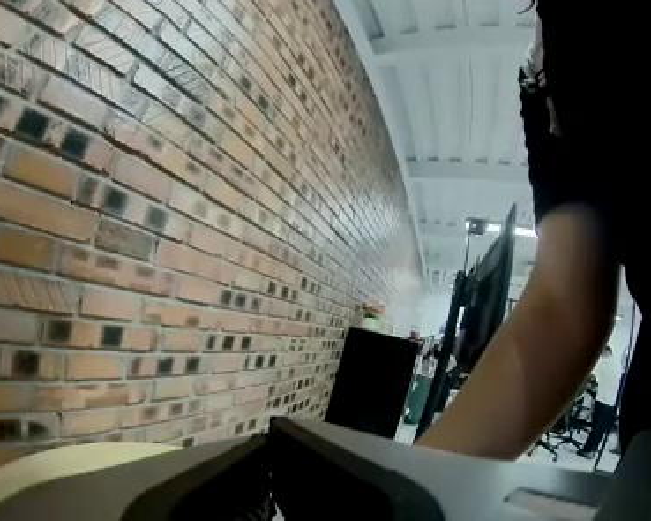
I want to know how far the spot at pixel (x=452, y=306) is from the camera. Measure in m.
1.67 m.
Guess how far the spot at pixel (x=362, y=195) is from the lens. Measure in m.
1.60 m.
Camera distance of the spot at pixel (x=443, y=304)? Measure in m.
4.42 m.
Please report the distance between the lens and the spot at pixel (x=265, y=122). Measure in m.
0.74 m.
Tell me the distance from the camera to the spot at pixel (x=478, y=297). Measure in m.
1.41 m.
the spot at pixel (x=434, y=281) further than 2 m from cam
Yes.
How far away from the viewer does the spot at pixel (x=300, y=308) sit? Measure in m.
1.06 m.
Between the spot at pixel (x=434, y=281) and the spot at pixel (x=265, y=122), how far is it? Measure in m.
4.37 m.
